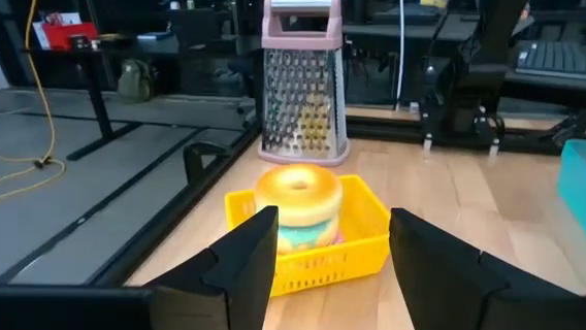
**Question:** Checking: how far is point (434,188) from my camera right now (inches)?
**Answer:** 18.3 inches

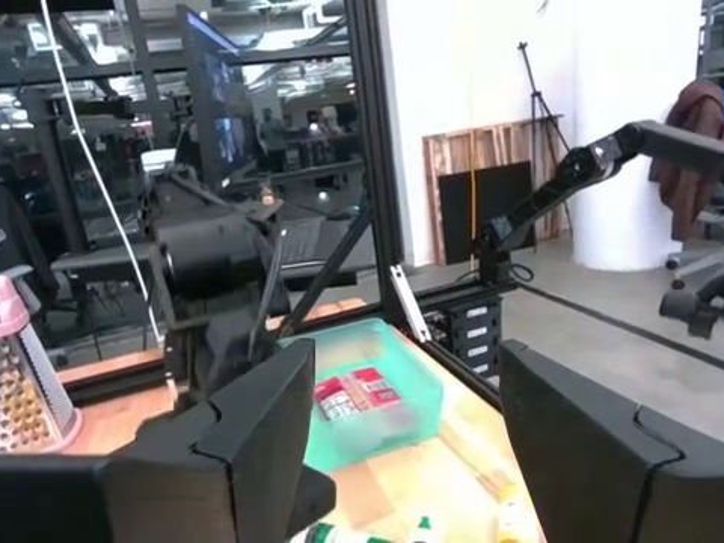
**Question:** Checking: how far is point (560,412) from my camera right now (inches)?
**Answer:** 3.1 inches

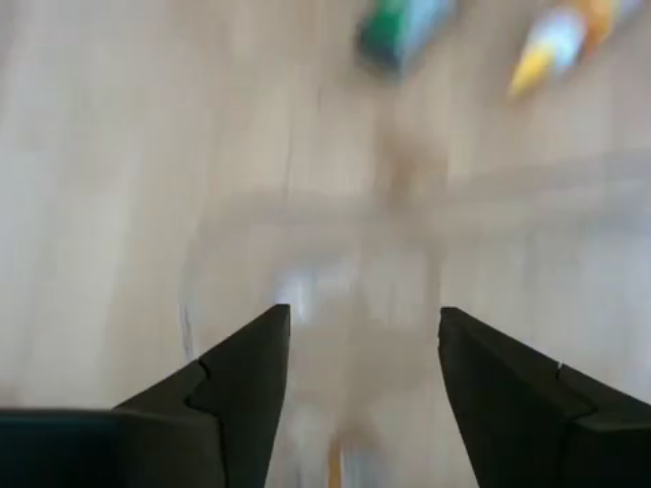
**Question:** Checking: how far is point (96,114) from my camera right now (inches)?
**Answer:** 10.6 inches

